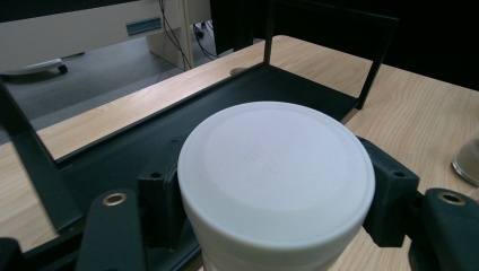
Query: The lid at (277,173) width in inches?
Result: 2.1
